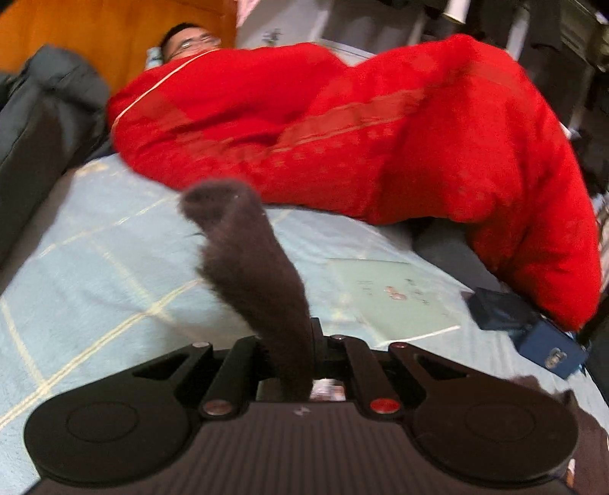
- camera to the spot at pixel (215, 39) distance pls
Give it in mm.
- 640 mm.
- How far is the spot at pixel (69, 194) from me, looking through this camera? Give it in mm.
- 336 mm.
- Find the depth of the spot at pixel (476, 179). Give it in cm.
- 34.2 cm.
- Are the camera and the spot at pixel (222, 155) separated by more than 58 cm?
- No.
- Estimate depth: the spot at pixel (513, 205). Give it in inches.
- 14.7 in.
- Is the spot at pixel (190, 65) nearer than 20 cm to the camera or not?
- No.
